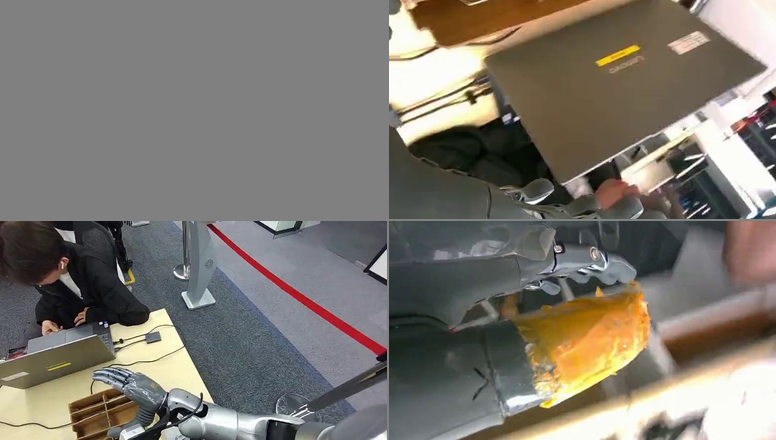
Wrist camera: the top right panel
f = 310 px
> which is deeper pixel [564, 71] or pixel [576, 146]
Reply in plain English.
That's pixel [564, 71].
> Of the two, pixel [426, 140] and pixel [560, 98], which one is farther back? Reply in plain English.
Pixel [426, 140], by depth.
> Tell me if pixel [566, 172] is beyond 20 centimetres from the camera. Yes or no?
Yes.
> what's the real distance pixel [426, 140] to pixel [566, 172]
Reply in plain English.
Straight line: 36.1 centimetres.
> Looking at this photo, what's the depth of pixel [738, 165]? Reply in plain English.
Maybe 469.3 centimetres.
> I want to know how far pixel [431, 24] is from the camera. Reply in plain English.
That's 25.4 centimetres.
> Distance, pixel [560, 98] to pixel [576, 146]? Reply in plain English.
Approximately 8.4 centimetres.
